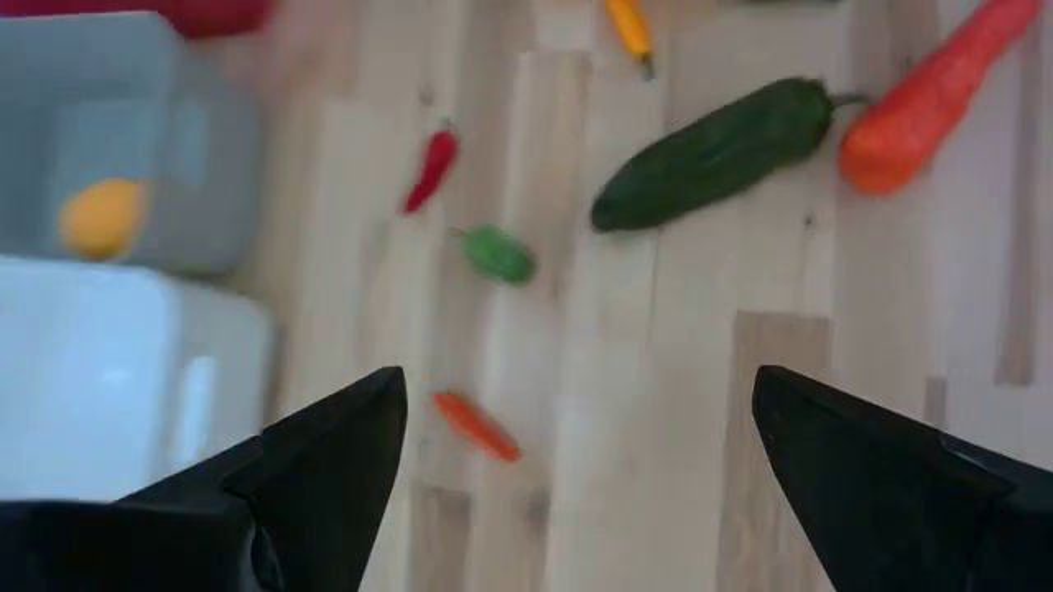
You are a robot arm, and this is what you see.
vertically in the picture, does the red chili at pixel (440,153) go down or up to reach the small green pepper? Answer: Down
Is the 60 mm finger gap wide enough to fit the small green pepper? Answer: Yes
